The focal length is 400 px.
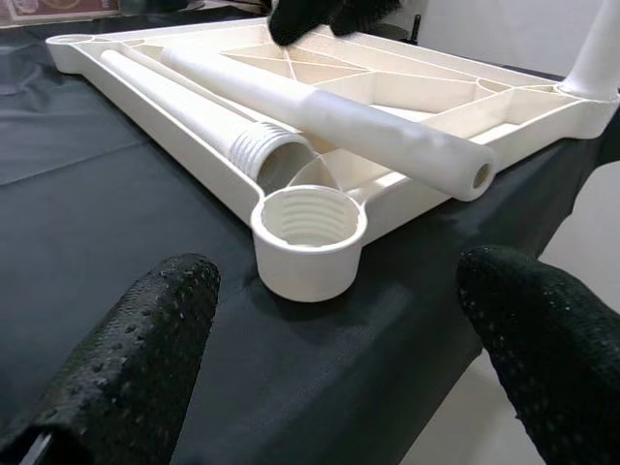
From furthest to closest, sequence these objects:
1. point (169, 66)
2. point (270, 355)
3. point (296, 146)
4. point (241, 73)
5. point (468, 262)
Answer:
1. point (169, 66)
2. point (241, 73)
3. point (296, 146)
4. point (270, 355)
5. point (468, 262)

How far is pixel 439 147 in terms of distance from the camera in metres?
0.191

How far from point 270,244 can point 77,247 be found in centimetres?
13.1

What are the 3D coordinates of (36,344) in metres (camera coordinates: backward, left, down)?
(-0.182, 0.128, 0.052)

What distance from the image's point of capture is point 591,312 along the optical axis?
0.065 meters

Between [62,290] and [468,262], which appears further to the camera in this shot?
[62,290]

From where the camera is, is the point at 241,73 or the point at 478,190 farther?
the point at 241,73

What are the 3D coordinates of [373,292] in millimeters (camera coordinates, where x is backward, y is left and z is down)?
(-212, -34, 32)

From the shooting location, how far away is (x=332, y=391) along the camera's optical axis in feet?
0.576

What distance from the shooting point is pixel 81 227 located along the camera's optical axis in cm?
25.3

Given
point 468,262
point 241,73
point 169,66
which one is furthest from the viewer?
point 169,66

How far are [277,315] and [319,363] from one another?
3.4 cm

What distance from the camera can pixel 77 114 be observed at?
40.1 centimetres

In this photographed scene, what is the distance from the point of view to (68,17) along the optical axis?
0.795 m

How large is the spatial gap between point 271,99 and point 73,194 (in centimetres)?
15.9

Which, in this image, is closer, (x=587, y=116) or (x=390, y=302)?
(x=390, y=302)

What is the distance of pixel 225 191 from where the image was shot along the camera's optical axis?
262mm

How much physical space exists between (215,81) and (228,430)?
297 mm

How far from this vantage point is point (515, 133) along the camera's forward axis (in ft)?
1.020

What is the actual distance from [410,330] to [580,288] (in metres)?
0.144

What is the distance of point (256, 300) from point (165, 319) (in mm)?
137

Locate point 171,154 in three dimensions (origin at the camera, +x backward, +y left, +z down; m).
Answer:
(-0.326, 0.116, -0.065)

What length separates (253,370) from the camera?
175 millimetres
